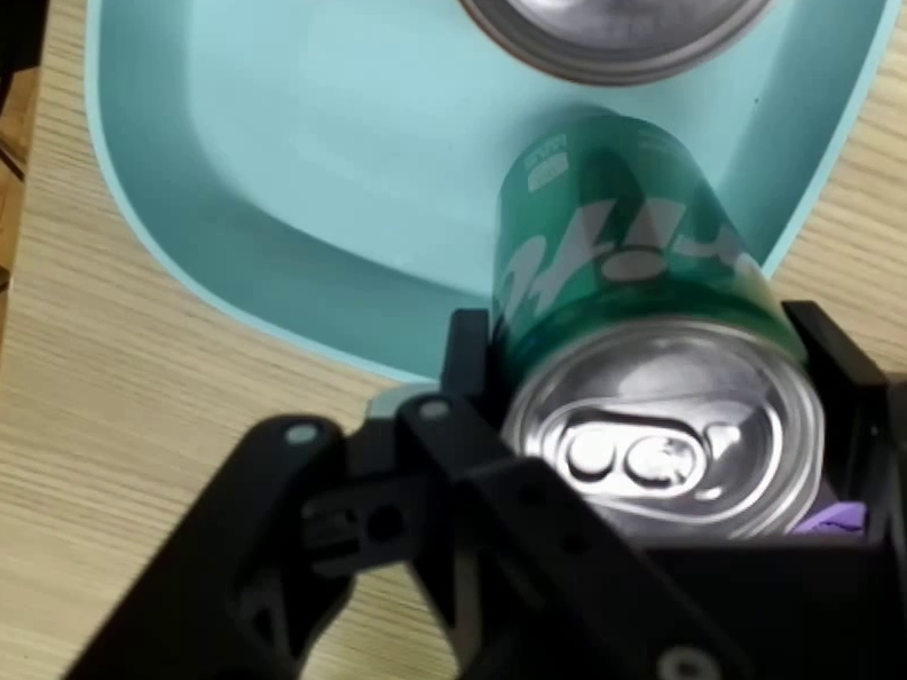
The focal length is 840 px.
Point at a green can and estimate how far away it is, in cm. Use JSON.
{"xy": [648, 349], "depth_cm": 13.0}
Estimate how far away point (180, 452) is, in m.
0.291
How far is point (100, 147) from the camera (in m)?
0.218
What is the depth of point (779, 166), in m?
0.222
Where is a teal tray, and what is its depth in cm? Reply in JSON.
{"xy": [317, 115], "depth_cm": 24.0}
